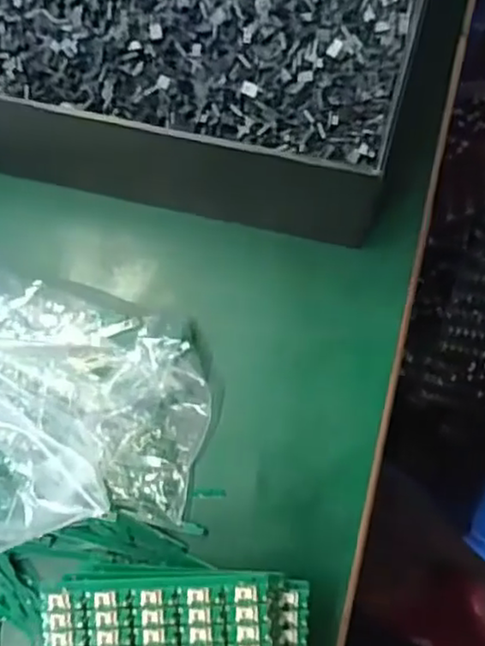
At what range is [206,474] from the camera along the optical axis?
0.287 m

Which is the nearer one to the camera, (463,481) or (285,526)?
(285,526)

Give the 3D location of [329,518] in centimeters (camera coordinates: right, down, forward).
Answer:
(3.9, 8.8, 28.0)

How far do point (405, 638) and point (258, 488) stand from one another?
0.609 metres

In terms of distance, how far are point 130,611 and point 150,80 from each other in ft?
0.677

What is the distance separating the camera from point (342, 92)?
0.276 meters

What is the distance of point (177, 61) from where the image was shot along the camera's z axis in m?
0.279

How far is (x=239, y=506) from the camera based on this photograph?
284 millimetres

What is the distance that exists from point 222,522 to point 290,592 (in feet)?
0.165

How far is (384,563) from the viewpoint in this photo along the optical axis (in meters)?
0.796

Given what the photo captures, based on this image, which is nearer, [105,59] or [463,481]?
[105,59]

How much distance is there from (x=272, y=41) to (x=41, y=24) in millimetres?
91

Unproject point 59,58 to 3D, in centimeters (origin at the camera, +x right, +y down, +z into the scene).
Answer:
(-7.1, -10.0, 28.2)

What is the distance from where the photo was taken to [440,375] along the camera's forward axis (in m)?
0.663

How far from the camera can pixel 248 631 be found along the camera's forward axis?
230mm

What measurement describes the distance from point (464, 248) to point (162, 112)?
44.2 cm

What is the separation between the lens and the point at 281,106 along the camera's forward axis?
0.277m

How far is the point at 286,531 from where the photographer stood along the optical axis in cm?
28.1

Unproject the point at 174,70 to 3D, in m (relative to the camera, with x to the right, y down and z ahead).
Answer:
(-0.026, -0.094, 0.279)

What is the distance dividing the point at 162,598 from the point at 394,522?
626 mm
